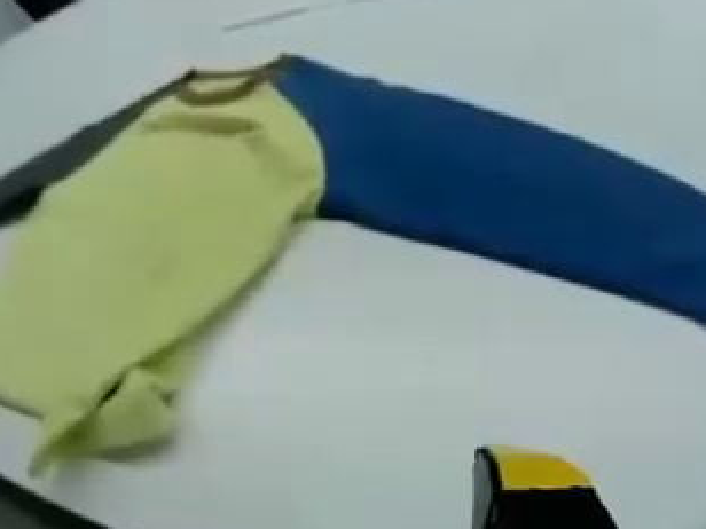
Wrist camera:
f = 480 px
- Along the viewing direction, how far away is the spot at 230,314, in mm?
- Depth: 283 mm.
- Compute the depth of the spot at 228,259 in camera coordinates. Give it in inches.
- Around 11.8 in.
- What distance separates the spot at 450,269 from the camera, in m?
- The spot at 450,269 sits about 0.268 m away.
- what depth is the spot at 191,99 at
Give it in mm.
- 456 mm from the camera.
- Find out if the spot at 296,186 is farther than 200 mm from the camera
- Yes.
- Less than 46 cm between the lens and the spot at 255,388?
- Yes.
